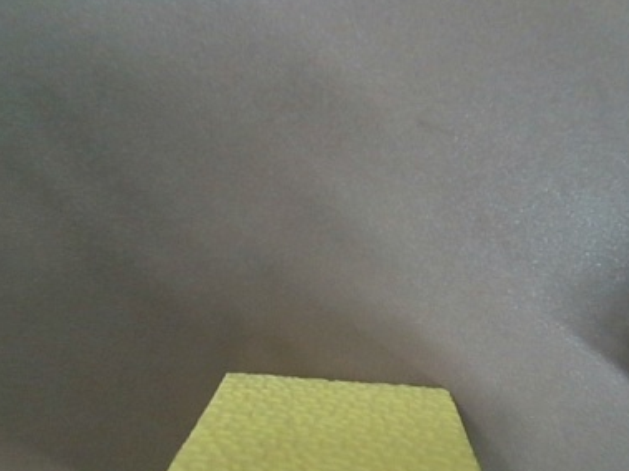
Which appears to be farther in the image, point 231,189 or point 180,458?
point 231,189

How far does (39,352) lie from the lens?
174 millimetres

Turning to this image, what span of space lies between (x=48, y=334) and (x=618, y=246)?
15.1 centimetres

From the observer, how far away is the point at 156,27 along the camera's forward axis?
16.3 cm

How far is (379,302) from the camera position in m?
0.167

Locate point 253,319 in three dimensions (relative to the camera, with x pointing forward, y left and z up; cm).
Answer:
(17.0, 1.6, -2.2)

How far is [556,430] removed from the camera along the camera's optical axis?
0.550 ft

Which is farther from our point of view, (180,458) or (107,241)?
(107,241)

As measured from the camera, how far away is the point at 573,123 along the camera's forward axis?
0.522ft

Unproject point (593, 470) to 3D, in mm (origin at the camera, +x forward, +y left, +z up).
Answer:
(168, -77, -65)

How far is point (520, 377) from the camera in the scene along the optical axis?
6.57 inches

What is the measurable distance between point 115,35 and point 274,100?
0.042 meters

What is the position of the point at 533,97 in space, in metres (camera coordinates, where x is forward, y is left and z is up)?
(0.159, -0.055, 0.035)

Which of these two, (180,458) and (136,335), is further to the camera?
(136,335)

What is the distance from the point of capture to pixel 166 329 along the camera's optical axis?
6.74 inches

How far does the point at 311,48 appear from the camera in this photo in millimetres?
162

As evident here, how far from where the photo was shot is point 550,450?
16.9cm

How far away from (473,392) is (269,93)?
0.094 metres

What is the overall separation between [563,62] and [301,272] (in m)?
0.085

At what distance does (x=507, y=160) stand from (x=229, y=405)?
0.091 metres

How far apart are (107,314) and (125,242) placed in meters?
0.020
